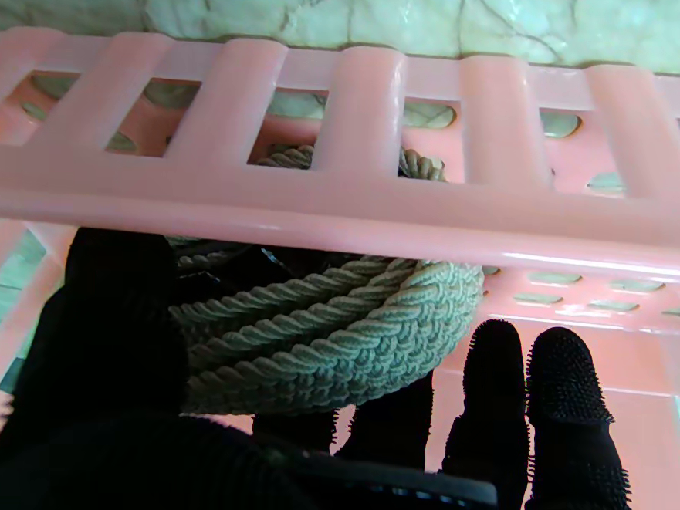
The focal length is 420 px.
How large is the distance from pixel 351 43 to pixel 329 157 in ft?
0.114

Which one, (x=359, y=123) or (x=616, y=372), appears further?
(x=616, y=372)

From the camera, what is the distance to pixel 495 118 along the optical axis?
7.5 cm

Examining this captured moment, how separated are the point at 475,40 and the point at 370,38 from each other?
21mm

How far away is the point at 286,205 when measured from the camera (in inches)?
2.46

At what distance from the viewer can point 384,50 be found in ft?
0.287

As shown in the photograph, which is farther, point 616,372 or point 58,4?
point 616,372

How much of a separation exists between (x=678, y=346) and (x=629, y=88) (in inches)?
5.57

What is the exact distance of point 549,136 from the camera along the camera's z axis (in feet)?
0.320

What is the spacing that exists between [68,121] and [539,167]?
8.1 centimetres

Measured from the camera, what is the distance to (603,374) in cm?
16.5

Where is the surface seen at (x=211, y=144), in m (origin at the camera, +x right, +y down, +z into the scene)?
(-0.021, -0.018, 0.071)

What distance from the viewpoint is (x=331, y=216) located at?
0.061 meters

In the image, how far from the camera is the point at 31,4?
9.2 cm

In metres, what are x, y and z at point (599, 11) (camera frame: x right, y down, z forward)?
(0.048, -0.045, 0.076)

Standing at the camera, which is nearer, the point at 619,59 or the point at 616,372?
the point at 619,59

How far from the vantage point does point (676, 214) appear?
0.060m
